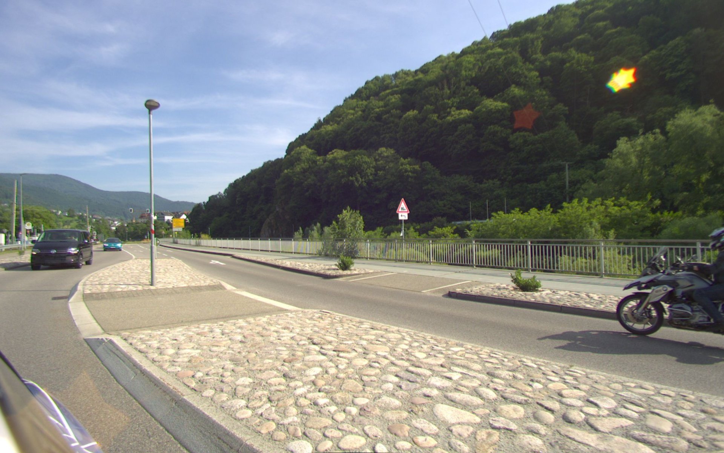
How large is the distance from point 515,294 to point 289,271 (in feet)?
36.8

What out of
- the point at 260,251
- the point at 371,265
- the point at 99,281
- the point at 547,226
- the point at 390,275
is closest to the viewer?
the point at 99,281

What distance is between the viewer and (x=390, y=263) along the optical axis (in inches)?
794

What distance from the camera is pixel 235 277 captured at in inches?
599

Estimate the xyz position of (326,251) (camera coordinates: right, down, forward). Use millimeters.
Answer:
(-2014, 1736, 25393)

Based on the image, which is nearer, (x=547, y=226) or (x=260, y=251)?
(x=260, y=251)

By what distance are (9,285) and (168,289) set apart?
18.9 ft

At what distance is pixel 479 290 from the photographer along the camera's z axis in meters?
10.7

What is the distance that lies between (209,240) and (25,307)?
4900cm

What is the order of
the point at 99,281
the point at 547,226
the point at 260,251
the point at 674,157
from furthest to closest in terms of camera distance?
1. the point at 674,157
2. the point at 547,226
3. the point at 260,251
4. the point at 99,281

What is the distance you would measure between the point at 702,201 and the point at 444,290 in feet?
211

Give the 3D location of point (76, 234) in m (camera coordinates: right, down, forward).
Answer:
(-15.09, 0.50, 20.27)

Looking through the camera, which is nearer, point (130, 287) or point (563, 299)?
point (563, 299)

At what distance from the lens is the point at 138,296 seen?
9910 millimetres

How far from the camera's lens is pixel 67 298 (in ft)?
29.9

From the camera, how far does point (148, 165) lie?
35.4 feet

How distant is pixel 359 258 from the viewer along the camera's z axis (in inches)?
903

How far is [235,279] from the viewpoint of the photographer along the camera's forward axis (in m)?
14.6

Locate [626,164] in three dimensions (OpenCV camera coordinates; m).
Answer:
(45.82, -9.97, 63.94)

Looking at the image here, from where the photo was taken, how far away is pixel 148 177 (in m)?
10.7

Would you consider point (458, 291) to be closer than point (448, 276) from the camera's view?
Yes

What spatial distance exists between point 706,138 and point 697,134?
1.32 metres

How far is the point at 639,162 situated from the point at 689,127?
8.44 meters
